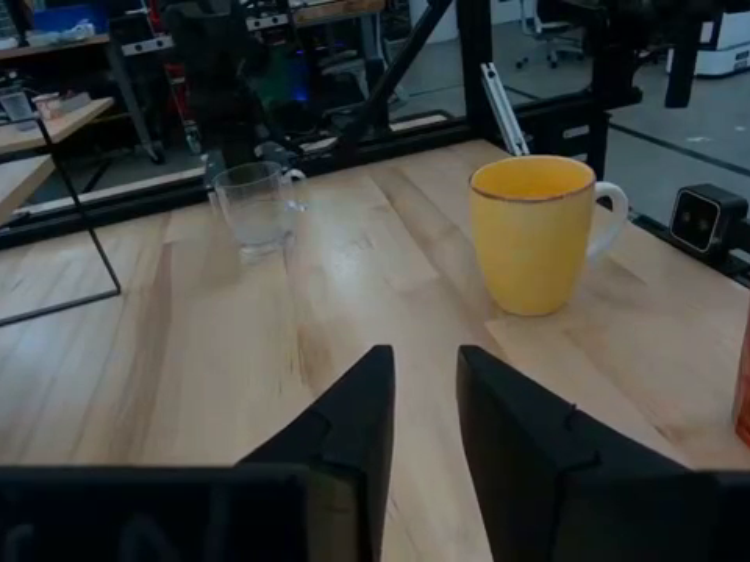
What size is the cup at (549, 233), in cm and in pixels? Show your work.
Physical span ~ 12.1 cm
Edge pixels: (549, 156), (549, 313)
Apparent span = 313 - 156 = 157 px
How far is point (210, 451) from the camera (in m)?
0.32
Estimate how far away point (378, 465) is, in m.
0.07
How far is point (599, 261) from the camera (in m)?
0.45
